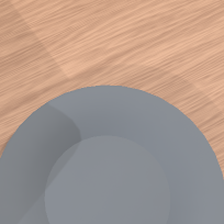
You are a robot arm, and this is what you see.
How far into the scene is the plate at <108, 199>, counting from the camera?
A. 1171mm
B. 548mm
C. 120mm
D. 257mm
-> D
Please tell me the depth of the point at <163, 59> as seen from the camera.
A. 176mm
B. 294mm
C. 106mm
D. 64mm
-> B
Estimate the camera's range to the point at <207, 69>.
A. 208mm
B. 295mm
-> B
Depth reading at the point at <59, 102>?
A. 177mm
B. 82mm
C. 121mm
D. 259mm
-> D
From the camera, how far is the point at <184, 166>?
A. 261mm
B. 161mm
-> A
